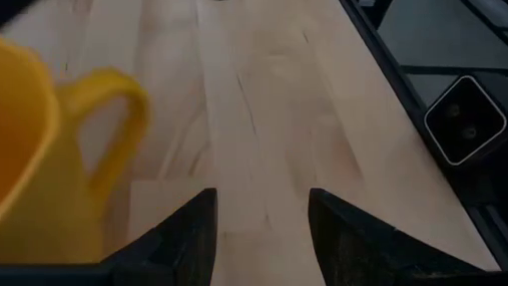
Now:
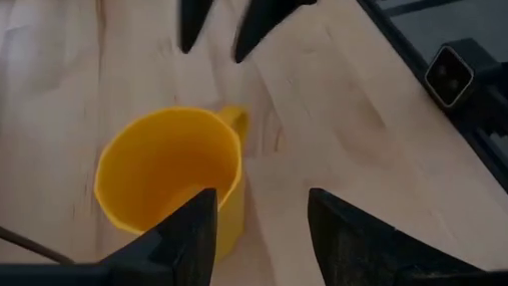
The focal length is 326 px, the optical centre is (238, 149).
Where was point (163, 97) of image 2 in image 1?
[50, 62]
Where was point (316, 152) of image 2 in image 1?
[251, 190]
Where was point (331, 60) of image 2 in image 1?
[302, 69]
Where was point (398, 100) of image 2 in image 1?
[383, 141]
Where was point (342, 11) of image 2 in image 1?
[328, 18]
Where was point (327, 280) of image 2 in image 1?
on the gripper
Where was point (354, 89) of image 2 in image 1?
[325, 113]
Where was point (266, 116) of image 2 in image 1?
[190, 121]
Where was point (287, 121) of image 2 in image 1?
[219, 135]
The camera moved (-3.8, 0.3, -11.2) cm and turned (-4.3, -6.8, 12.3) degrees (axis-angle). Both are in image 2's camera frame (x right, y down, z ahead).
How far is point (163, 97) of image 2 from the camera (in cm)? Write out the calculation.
Same point in image 1: (50, 62)
Lens distortion: small
Corrected for the turn = (50, 62) rotated by (4.3, 6.8, -12.3) degrees = (80, 78)
Disparity in x = 80 − 163 = -83 px
Pixels from centre = 80 − 238 = -158 px
Depth = (focal length × move right − pixels from centre × move ahead) ÷ disparity = (326 × (-3.8) − (-158) × (-11.2)) ÷ (-83) = (-1238.8 − 1769.6) ÷ (-83) = -3008.4 ÷ (-83) = 36.2 cm
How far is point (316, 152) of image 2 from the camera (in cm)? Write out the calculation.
Same point in image 1: (251, 190)
Lens distortion: small
Corrected for the turn = (251, 190) rotated by (4.3, 6.8, -12.3) degrees = (296, 158)
Disparity in x = 296 − 316 = -20 px
Pixels from centre = 296 − 238 = 58 px
Depth = (focal length × move right − pixels from centre × move ahead) ÷ disparity = (326 × (-3.8) − 58 × (-11.2)) ÷ (-20) = (-1238.8 − (-649.6)) ÷ (-20) = -589.2 ÷ (-20) = 29.5 cm
